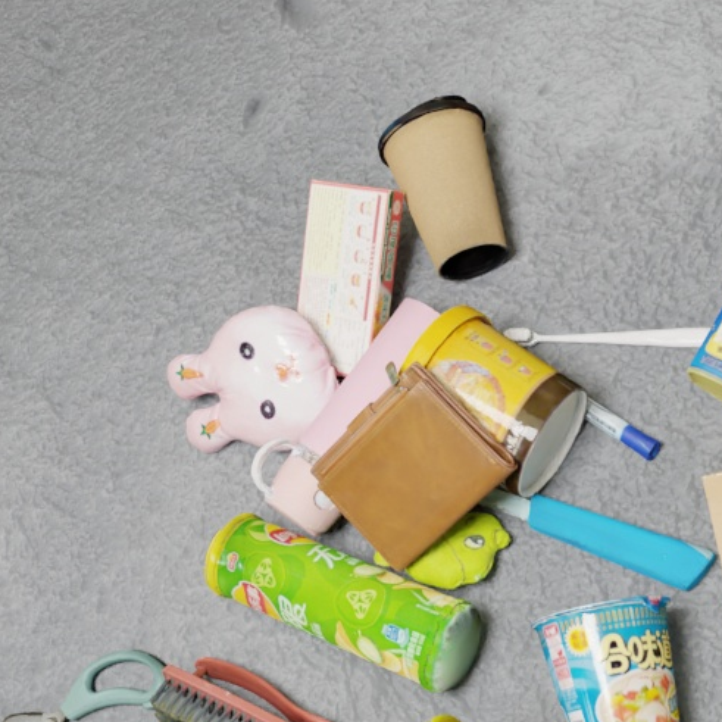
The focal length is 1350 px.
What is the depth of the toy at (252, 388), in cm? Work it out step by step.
Edge pixels: (185, 423), (336, 371)
Real size across the line of sight ~ 13.3 cm
Size in the image = sqrt((336 - 185)**2 + (423 - 371)**2) = 160 px
Distance from the camera = focal length * real size / size in the image = 1350 * 13.3 / 160 = 112.2 cm
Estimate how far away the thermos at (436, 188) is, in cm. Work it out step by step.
Edge pixels: (418, 104), (498, 267)
Real size across the line of sight ~ 15.0 cm
Size in the image = sqrt((498 - 418)**2 + (267 - 104)**2) = 182 px
Distance from the camera = focal length * real size / size in the image = 1350 * 15.0 / 182 = 111.3 cm
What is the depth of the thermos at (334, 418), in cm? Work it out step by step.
Edge pixels: (410, 298), (298, 531)
Real size across the line of sight ~ 20.5 cm
Size in the image = sqrt((410 - 298)**2 + (531 - 298)**2) = 259 px
Distance from the camera = focal length * real size / size in the image = 1350 * 20.5 / 259 = 106.9 cm
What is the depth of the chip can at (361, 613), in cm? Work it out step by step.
Edge pixels: (213, 537), (476, 658)
Real size across the line of sight ~ 22.1 cm
Size in the image = sqrt((476 - 213)**2 + (658 - 537)**2) = 289 px
Distance from the camera = focal length * real size / size in the image = 1350 * 22.1 / 289 = 103.2 cm
